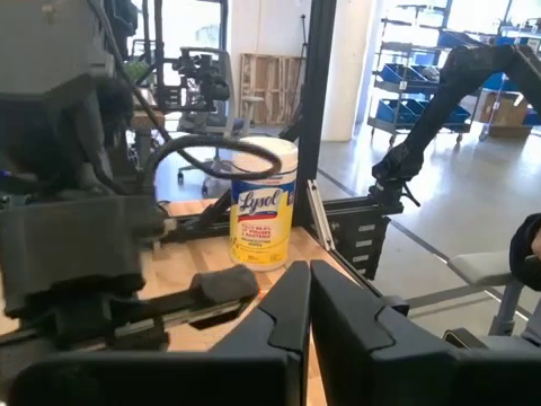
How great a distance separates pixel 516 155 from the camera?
5.020 meters

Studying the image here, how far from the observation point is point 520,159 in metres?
4.852

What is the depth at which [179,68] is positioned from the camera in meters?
2.462

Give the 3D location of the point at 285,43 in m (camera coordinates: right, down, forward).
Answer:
(0.206, -2.155, 4.931)

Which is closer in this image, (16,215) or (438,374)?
(438,374)

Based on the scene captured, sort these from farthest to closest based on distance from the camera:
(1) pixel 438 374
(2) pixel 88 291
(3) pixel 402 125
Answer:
(3) pixel 402 125
(2) pixel 88 291
(1) pixel 438 374

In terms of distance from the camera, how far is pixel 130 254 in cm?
15.2

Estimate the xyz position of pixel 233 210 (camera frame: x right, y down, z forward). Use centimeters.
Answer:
(-6.1, 1.2, 61.2)

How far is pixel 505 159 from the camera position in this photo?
4.805 meters

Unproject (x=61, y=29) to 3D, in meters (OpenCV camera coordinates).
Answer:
(-0.096, -0.080, 0.169)

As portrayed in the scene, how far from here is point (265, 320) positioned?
0.068 meters

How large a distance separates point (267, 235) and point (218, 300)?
1.330ft

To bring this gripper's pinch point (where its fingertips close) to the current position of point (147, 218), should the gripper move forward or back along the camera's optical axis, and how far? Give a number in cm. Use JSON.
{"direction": "forward", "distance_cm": 5.0}

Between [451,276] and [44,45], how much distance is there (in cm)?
241.3

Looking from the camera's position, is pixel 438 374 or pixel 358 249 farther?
pixel 358 249

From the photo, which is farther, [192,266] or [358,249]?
[358,249]

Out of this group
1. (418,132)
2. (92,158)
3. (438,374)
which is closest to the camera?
(438,374)

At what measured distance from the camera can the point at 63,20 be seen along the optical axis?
17.4 centimetres

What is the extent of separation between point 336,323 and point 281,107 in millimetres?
5364

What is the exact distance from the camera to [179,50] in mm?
2581

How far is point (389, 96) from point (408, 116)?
0.463 meters

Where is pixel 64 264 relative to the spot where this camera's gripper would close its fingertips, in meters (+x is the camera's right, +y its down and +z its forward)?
(-0.092, 0.004, 0.033)

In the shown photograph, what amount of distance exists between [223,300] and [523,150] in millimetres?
6239

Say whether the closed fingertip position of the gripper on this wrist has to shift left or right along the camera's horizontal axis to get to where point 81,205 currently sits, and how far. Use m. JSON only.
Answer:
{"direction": "left", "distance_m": 0.088}

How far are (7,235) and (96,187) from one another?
0.212ft

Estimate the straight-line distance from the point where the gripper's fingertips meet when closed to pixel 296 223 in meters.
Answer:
0.690

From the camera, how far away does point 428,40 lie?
4.891 m
